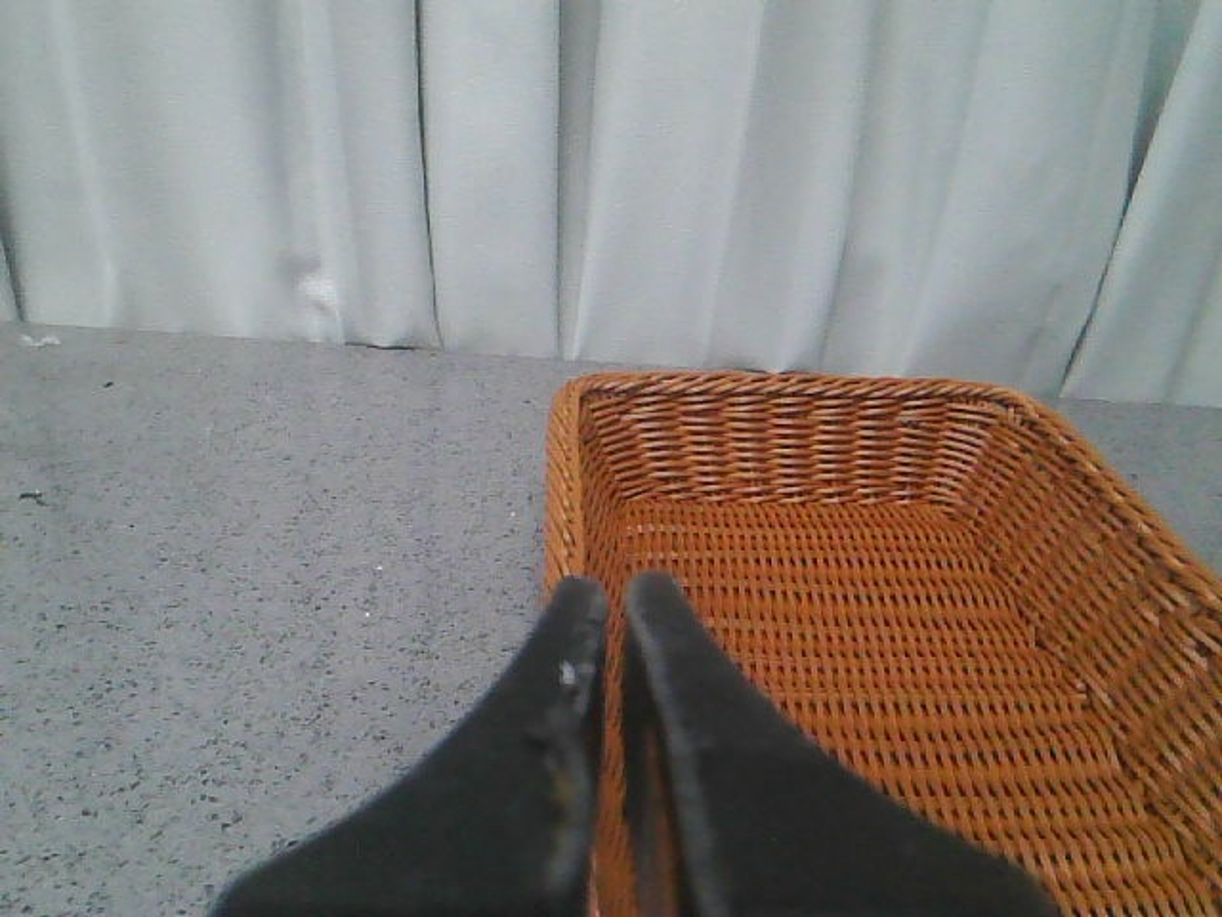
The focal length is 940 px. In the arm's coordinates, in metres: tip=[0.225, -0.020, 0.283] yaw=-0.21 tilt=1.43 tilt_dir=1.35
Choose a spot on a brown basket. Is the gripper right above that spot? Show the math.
Brown basket: at (802, 388)
Where the gripper would land: (609, 688)
Error right in the image ~ 0.110 m
Error up in the image ~ 0.332 m
Image right, in the arm's axes = (cos(yaw), sin(yaw)) = (cos(-0.21), sin(-0.21)) = (0.978, -0.208)
Image up, in the arm's axes = (-sin(yaw), cos(yaw)) = (0.208, 0.978)
Move = error right * image right + error up * image up = 0.110 * (0.978, -0.208) + 0.332 * (0.208, 0.978) = (0.177, 0.302) m
Target = tip + move = (0.225, -0.020) + (0.177, 0.302) = (0.402, 0.282) m
Distance to move = sqrt(0.177**2 + 0.302**2) = 0.350 m
Lined up (within 0.02 m)? 0.350 >= 0.02, so no
